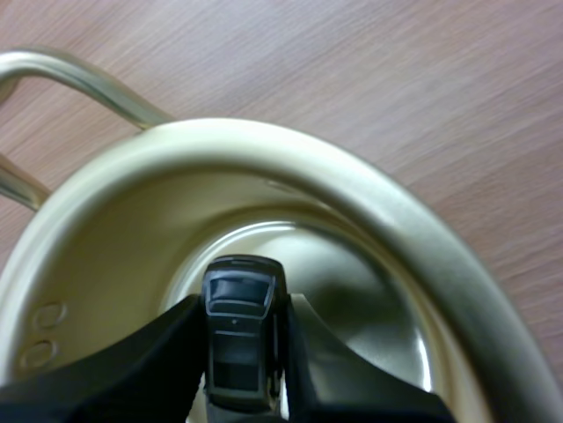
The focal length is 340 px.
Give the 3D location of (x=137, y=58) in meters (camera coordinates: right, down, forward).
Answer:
(-0.083, -0.089, 0.192)

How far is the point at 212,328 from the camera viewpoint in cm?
10.4

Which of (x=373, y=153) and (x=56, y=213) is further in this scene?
(x=373, y=153)

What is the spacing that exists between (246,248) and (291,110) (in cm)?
6.4

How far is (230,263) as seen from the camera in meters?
0.11

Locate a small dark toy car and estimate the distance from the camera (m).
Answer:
[239,330], 0.101 m

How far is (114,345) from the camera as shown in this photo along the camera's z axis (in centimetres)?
7.7

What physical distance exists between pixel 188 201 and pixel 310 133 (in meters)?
0.06

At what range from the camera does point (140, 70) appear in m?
0.19

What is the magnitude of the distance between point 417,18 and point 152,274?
151 millimetres

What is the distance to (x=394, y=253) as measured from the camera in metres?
0.07

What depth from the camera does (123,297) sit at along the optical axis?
13.9 cm

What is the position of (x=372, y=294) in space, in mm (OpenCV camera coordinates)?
(33, 30, 128)

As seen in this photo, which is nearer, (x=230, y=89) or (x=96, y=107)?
(x=230, y=89)

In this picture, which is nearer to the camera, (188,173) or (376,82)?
(188,173)

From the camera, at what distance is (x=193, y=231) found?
5.56 inches

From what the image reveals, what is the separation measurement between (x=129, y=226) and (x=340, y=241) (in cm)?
7.7

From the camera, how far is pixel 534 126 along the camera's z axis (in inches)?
4.58
